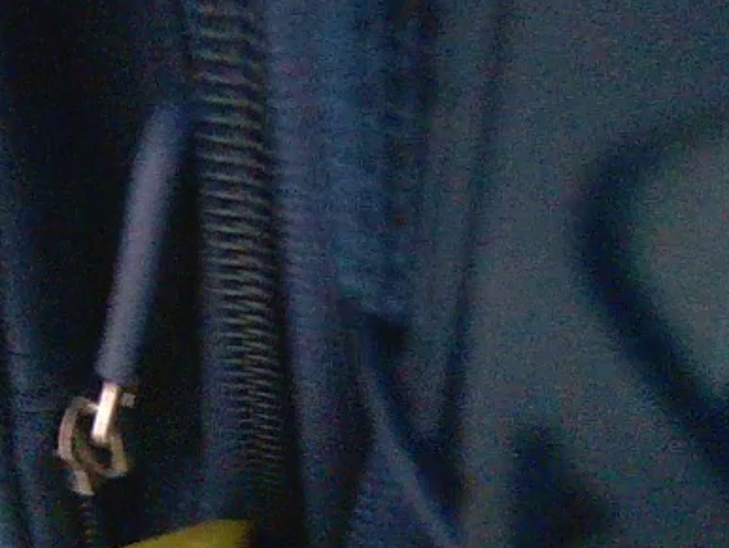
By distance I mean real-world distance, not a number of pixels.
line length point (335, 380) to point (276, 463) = 1.4 centimetres
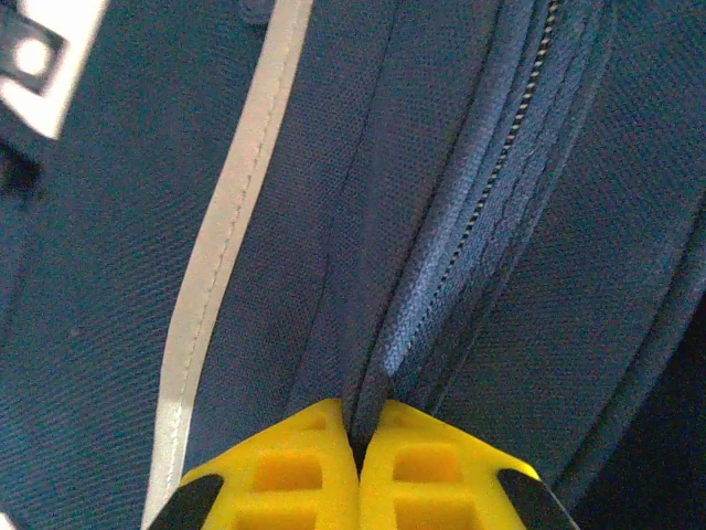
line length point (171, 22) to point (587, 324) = 15.6 centimetres
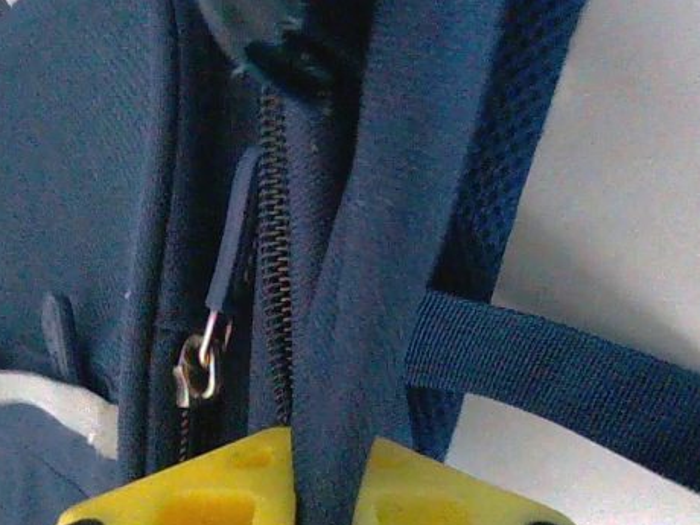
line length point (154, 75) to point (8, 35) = 8.2 centimetres
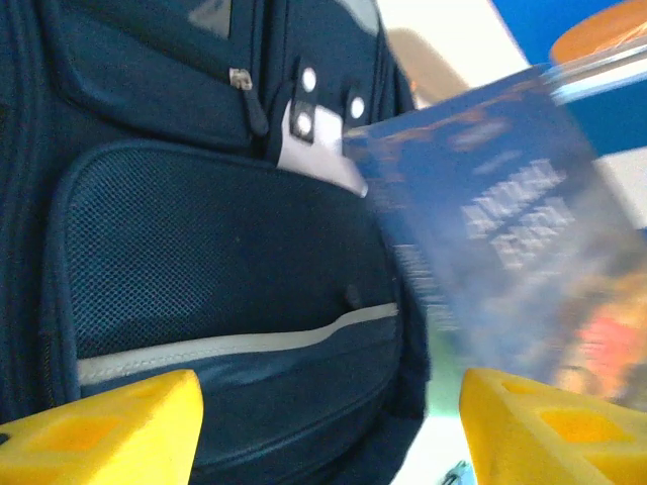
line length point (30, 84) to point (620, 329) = 28.2 centimetres
